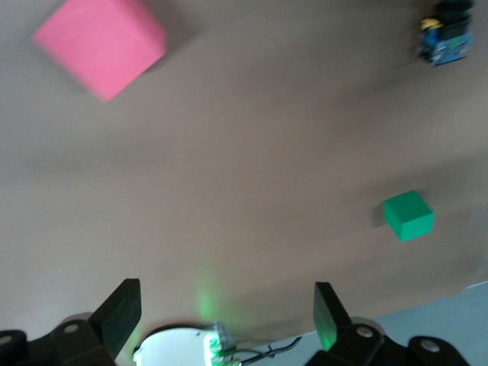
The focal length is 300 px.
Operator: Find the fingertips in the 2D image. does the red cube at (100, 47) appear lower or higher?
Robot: higher
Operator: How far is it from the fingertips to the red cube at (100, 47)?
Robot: 18.6 centimetres
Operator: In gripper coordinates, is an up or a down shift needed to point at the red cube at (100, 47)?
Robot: up
